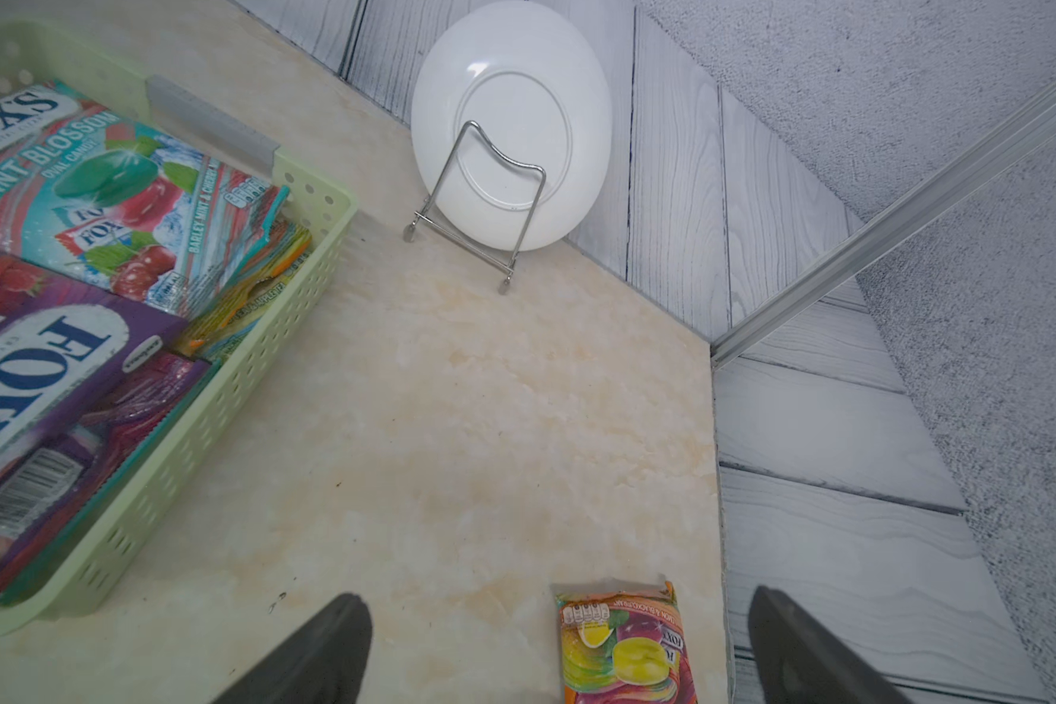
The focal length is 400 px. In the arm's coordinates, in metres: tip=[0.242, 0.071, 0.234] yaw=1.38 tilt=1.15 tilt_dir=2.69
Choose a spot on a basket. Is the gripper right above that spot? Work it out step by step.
Basket: pixel (97, 566)
Going straight down, the gripper lands at: (389, 644)
Gap right in the picture ≈ -0.136 m
Gap up in the picture ≈ 0.021 m
Picture right, in the arm's axes = (cos(yaw), sin(yaw)) = (cos(1.38), sin(1.38)) = (0.190, 0.982)
Picture up, in the arm's axes = (-sin(yaw), cos(yaw)) = (-0.982, 0.190)
Move = gap right × picture right + gap up × picture up = -0.136 × (0.190, 0.982) + 0.021 × (-0.982, 0.190) = (-0.046, -0.130) m
New position = tip + move = (0.242, 0.071) + (-0.046, -0.130) = (0.196, -0.059) m
Distance to move = √((-0.046)² + (-0.130)²) = 0.138 m
Lined up (within 0.02 m)? 0.138 ≥ 0.02, so no
